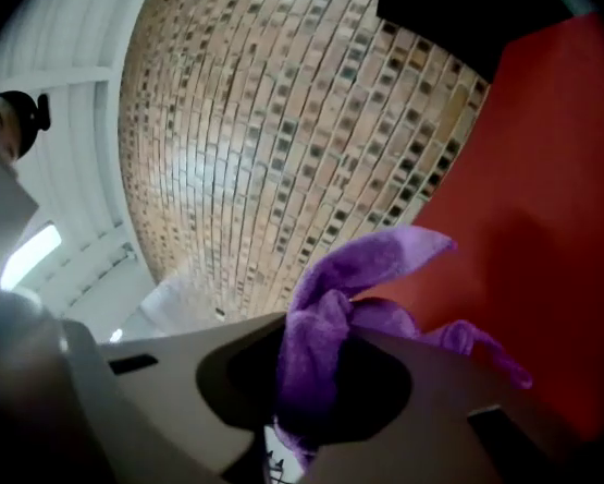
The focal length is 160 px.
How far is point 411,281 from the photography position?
275mm

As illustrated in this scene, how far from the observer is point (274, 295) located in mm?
1061

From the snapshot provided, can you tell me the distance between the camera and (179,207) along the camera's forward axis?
0.842 metres

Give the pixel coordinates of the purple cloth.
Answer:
(332, 313)

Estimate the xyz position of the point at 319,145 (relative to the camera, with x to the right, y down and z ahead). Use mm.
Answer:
(58, -330, 504)

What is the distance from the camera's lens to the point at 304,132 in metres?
0.491

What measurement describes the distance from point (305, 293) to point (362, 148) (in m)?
0.540

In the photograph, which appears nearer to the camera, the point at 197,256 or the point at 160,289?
the point at 197,256

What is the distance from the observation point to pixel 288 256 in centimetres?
82.5

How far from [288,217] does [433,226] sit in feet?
1.765

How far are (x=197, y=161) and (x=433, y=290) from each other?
3.085 ft

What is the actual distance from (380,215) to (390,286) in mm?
338

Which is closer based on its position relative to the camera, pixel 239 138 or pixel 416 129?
pixel 416 129

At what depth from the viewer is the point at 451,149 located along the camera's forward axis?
15.09 inches

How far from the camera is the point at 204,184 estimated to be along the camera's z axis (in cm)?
70.9

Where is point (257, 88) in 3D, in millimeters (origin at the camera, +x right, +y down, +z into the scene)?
(-164, -535, 430)

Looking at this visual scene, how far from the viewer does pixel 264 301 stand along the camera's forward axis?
3.727 feet

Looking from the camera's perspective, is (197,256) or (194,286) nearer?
(197,256)
